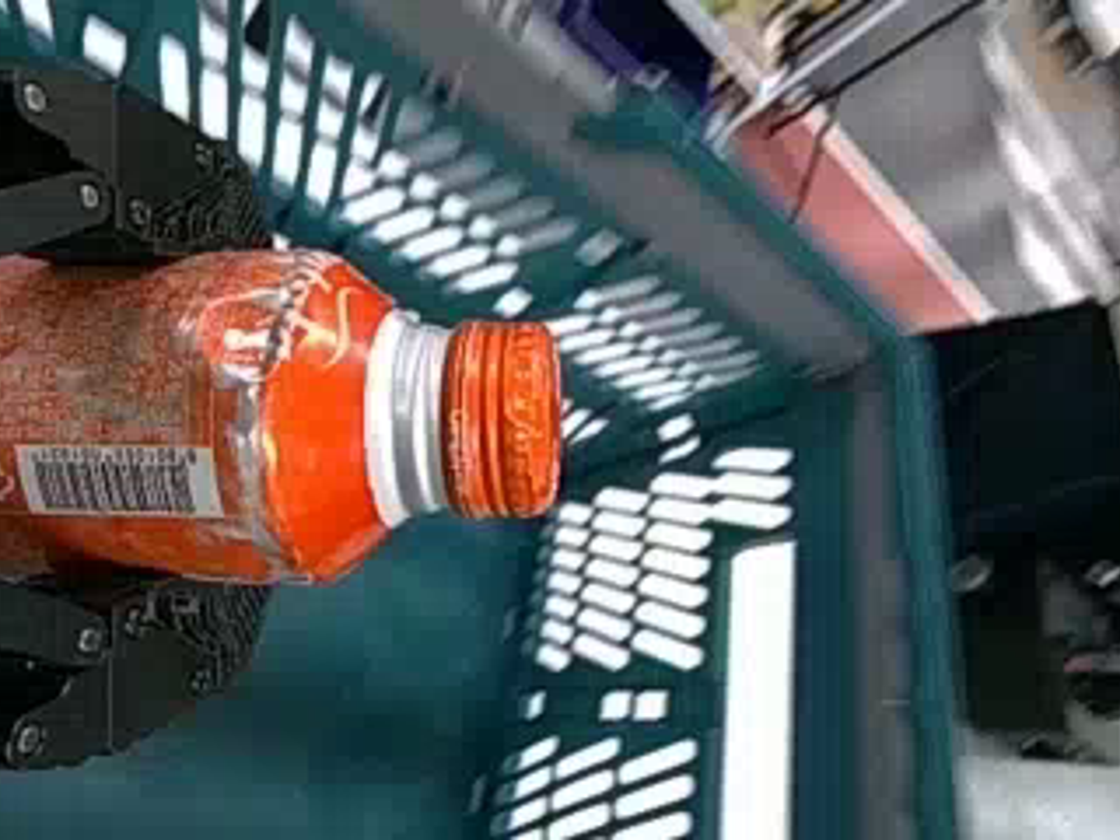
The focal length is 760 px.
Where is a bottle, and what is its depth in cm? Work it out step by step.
Location: (194, 418)
Opposite edges: (234, 253), (234, 579)
Apparent span = 579 - 253 = 326 px
Physical span ≈ 6.4 cm
Distance = focal length · physical span / apparent span = 760 · 6.4 / 326 = 14.9 cm
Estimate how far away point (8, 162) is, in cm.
12.0
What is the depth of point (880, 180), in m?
2.726
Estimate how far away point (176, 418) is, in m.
0.137
